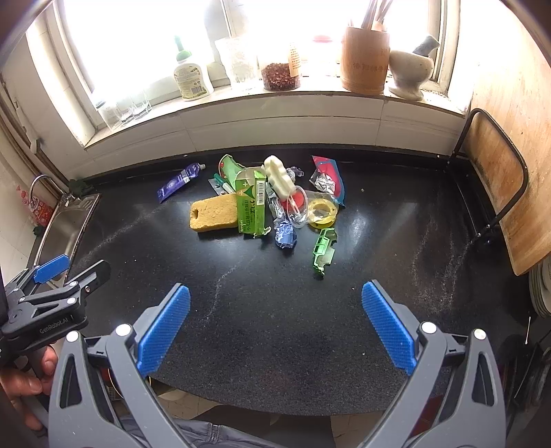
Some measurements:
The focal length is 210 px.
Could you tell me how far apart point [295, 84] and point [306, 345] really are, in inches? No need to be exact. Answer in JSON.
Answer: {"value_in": 18}
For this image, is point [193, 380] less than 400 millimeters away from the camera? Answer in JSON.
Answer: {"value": true}
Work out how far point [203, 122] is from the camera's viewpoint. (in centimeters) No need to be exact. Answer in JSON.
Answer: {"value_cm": 42}
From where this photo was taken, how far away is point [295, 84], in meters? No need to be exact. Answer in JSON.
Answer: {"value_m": 0.35}
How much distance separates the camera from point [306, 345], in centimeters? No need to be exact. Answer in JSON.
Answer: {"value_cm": 29}
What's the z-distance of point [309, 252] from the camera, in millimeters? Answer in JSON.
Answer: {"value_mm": 367}
